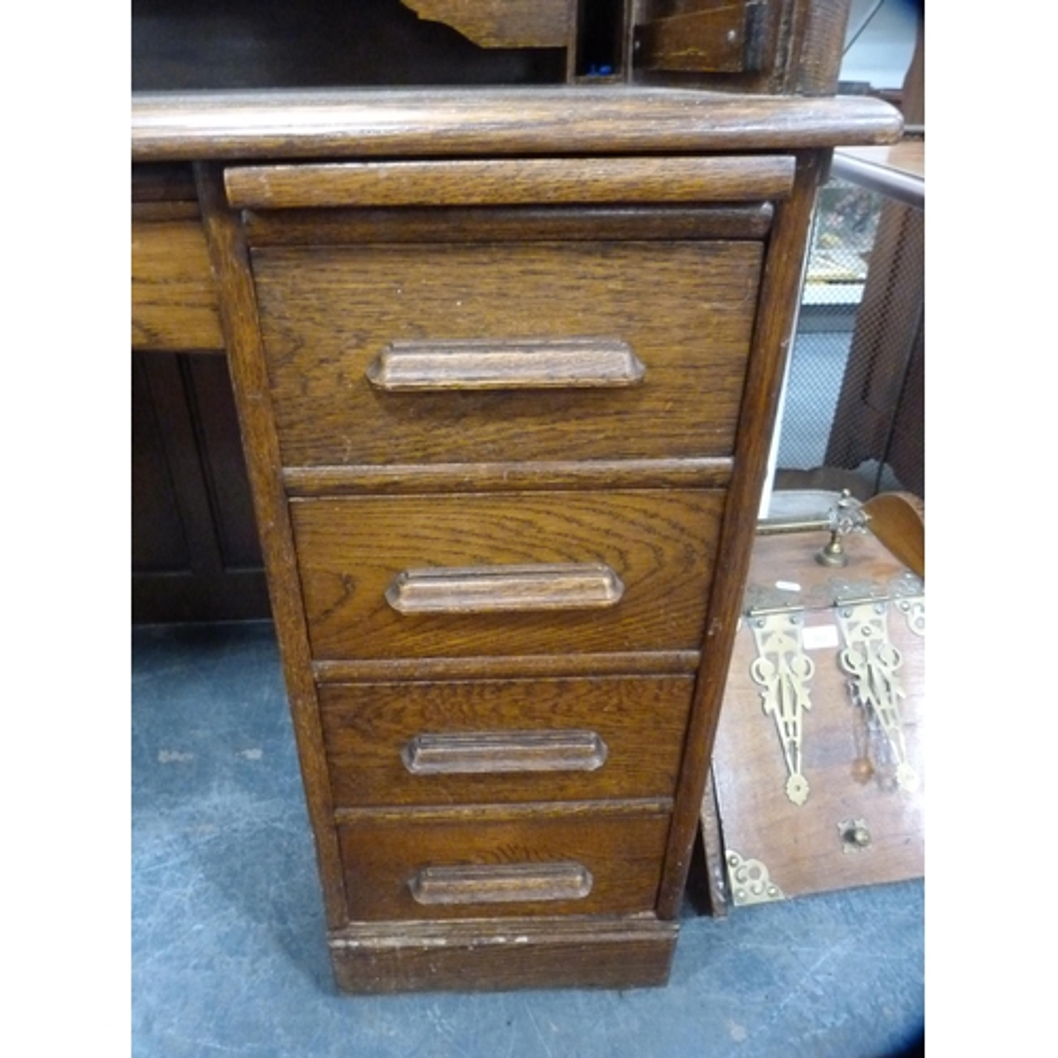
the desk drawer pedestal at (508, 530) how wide 13.6 inches
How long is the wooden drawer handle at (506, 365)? 7.0 inches
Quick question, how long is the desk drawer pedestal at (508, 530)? 23.2 inches
